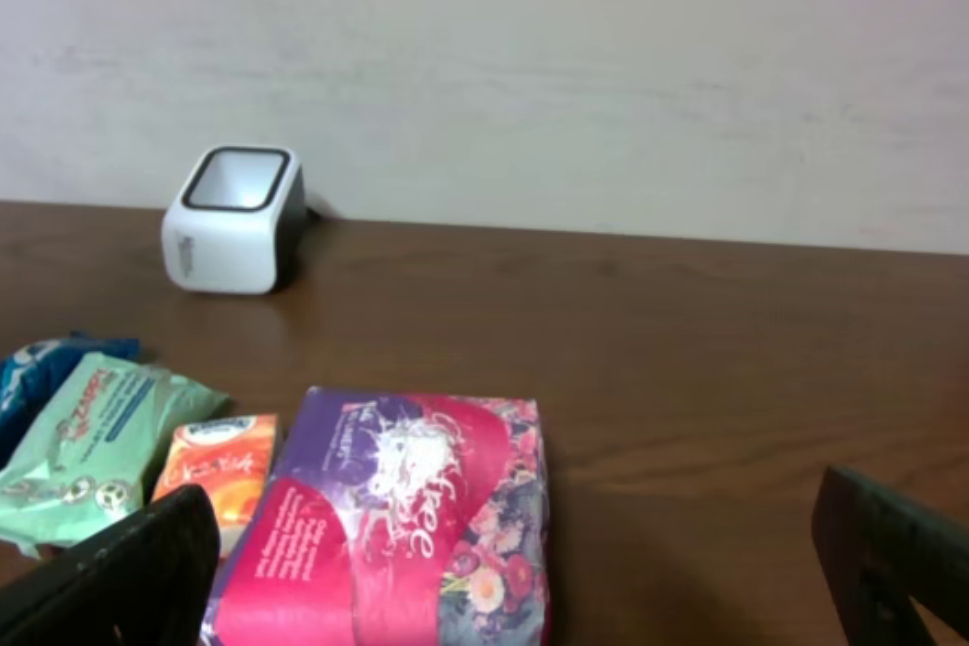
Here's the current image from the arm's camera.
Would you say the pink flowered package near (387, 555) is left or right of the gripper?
The answer is left.
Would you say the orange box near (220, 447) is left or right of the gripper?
The answer is left.
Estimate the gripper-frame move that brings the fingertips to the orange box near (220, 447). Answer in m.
It's 0.138m left, 0.108m down and 0.163m forward.
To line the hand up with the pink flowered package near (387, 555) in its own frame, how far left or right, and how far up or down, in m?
It's 0.041m left and 0.096m down.
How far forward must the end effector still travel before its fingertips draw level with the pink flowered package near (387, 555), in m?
Still 0.085m.
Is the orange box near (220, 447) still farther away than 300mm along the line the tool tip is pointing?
No
